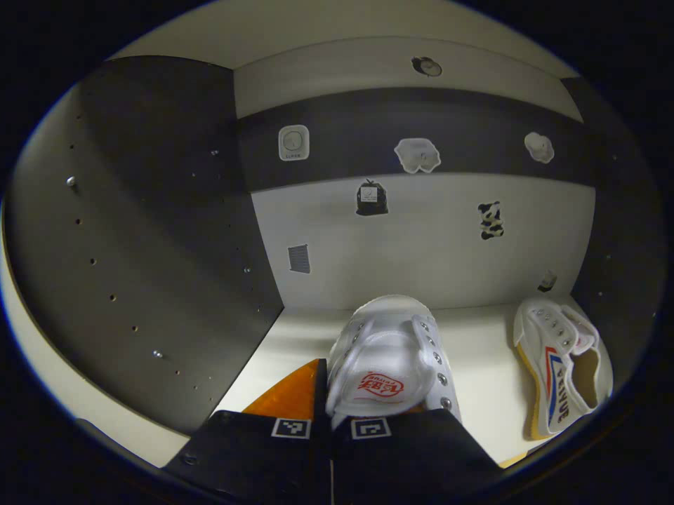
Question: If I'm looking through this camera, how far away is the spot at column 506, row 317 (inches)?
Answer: I'd say 9.5 inches.

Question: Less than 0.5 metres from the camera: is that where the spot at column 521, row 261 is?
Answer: Yes

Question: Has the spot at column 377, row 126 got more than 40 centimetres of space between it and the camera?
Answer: No

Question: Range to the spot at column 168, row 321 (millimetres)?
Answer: 134 millimetres or so.

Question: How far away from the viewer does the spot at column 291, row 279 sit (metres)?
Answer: Roughly 0.313 metres.

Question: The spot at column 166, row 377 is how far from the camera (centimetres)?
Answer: Roughly 11.4 centimetres from the viewpoint.

